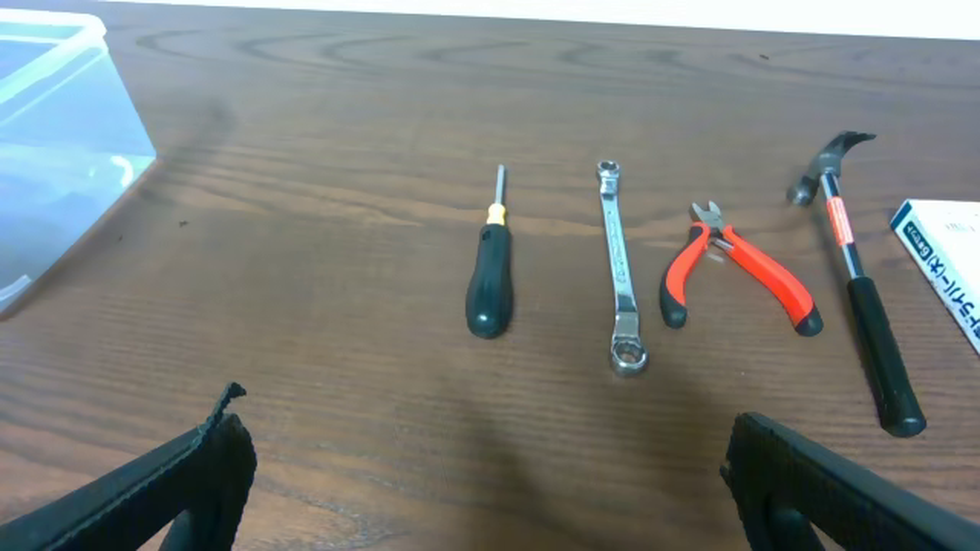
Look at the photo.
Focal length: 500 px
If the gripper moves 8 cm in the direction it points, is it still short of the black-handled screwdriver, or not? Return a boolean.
true
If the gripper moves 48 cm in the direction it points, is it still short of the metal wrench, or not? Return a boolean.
false
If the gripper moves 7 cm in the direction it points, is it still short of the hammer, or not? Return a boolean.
true
